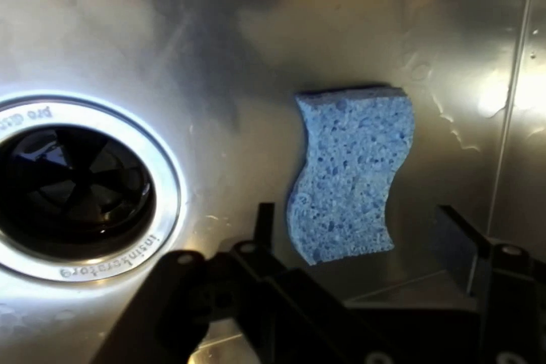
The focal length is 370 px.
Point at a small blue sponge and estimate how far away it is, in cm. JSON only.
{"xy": [360, 124], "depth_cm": 21.2}
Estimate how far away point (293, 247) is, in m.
0.264
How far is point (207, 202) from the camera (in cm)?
23.1
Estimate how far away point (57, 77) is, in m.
0.178
